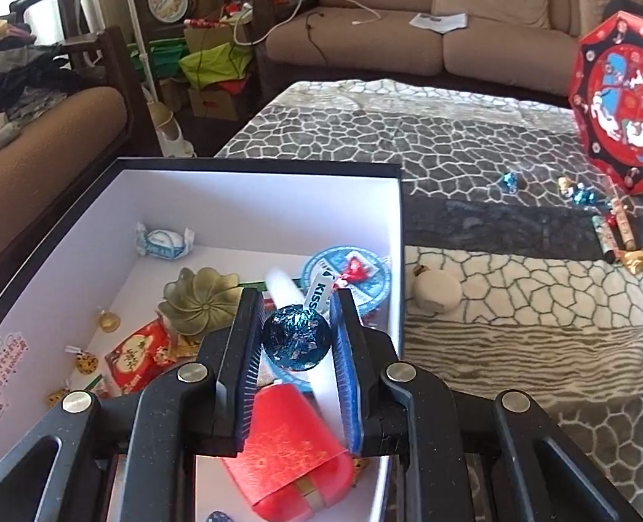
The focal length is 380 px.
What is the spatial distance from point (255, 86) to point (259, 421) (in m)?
1.51

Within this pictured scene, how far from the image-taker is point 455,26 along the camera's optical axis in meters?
1.07

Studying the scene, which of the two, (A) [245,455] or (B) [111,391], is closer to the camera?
(A) [245,455]

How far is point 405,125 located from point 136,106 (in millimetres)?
754

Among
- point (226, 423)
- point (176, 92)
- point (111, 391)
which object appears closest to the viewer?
point (226, 423)

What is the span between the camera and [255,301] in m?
0.11

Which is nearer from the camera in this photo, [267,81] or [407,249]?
[407,249]

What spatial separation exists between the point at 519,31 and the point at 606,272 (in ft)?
3.88

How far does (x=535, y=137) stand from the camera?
55.6 cm

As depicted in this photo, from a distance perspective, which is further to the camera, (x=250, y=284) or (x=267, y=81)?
(x=267, y=81)

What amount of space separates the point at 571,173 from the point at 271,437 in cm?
55.0

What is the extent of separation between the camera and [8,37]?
592 mm

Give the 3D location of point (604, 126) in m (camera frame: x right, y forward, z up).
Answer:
(0.452, 0.446, 0.188)

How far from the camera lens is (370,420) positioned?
73 mm

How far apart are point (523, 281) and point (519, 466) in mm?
348

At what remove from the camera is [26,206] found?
1.991 feet

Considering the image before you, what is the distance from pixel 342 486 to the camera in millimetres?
183

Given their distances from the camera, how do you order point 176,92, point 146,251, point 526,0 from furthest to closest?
1. point 176,92
2. point 526,0
3. point 146,251

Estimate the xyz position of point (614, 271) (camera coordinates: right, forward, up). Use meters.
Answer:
(0.345, 0.349, -0.027)

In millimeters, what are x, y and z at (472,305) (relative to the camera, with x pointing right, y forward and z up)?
(145, 344, -46)

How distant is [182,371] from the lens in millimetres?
79

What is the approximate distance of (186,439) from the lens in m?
0.06

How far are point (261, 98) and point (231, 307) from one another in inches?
54.47
